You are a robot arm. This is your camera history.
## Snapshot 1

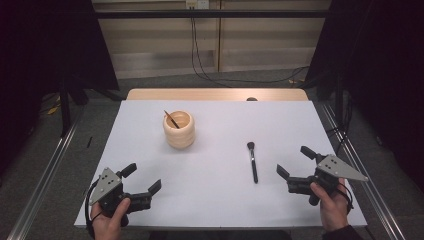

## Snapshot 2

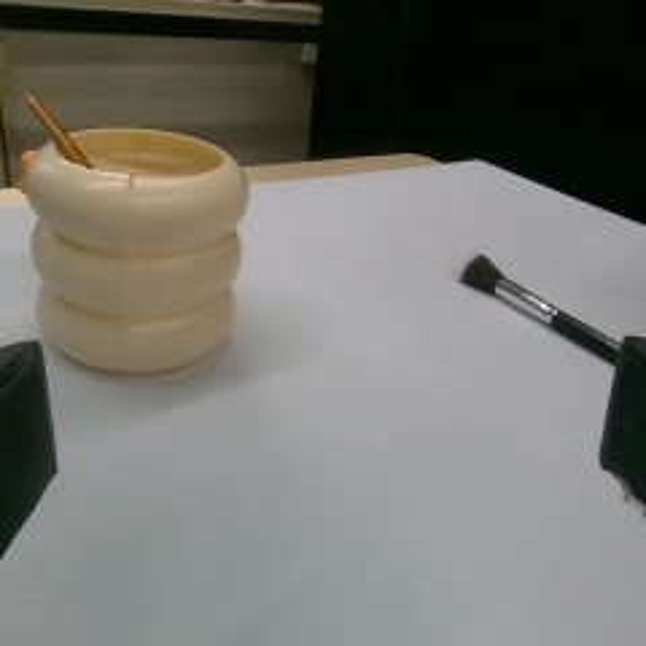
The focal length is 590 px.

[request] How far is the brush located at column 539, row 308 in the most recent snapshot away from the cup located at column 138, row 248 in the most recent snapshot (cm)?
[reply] 27.3
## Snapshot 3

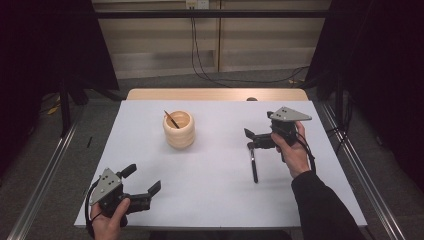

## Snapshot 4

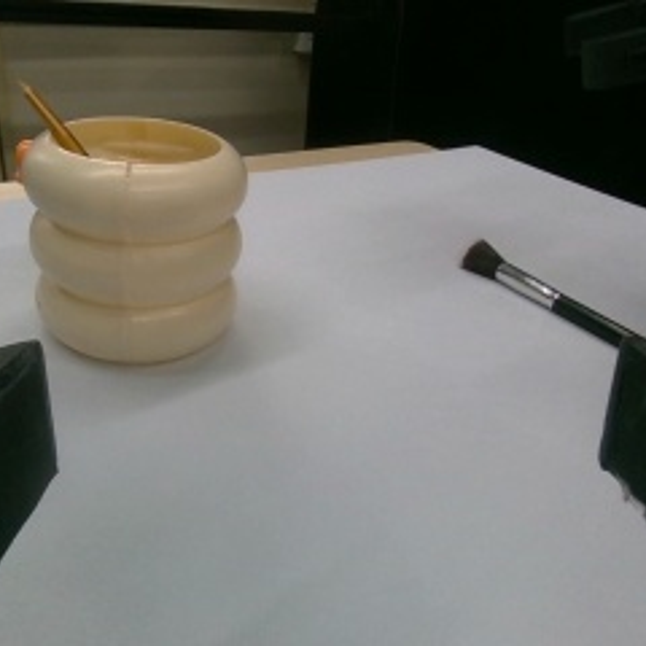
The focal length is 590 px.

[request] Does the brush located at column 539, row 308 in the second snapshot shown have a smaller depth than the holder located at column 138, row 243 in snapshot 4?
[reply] No.
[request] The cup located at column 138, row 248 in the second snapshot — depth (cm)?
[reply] 24.7
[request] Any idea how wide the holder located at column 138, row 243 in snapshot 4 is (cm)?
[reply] 9.5
